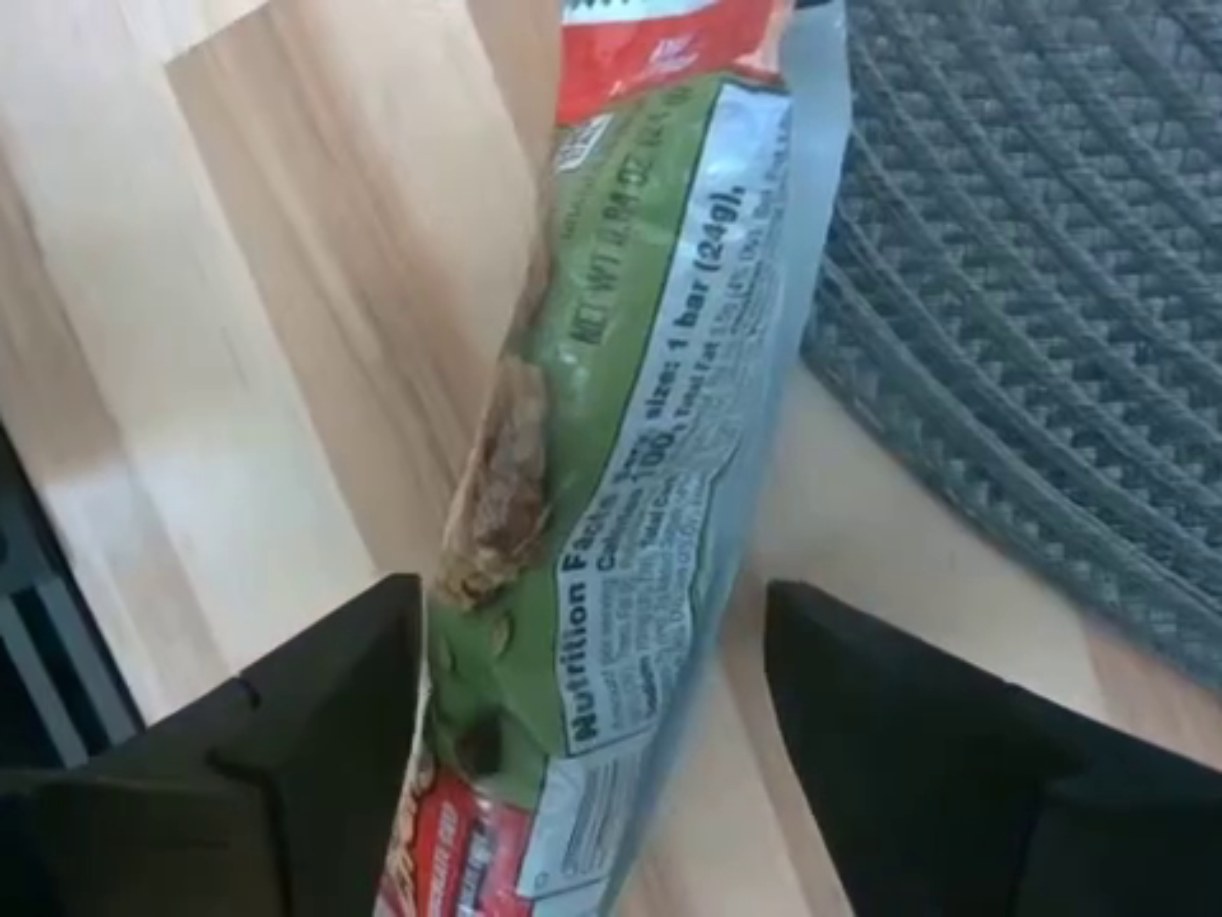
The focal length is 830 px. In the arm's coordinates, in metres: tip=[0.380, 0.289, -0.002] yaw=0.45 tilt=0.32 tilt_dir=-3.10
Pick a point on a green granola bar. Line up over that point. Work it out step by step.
Green granola bar: pixel (630, 485)
Where the gripper would land: (597, 603)
Offset right in the picture ≈ 0.006 m
Offset up in the picture ≈ 0.022 m
Picture right, in the arm's axes = (cos(yaw), sin(yaw)) = (cos(0.45), sin(0.45)) = (0.900, 0.435)
Picture up, in the arm's axes = (-sin(yaw), cos(yaw)) = (-0.435, 0.900)
Move = offset right * picture right + offset up * picture up = 0.006 * (0.900, 0.435) + 0.022 * (-0.435, 0.900) = (-0.004, 0.022) m
New position = tip + move = (0.380, 0.289) + (-0.004, 0.022) = (0.376, 0.311) m
Distance to move = sqrt((-0.004)^2 + 0.022^2) = 0.022 m
Lined up to begin with (within 0.02 m)? 0.022 >= 0.02, so no
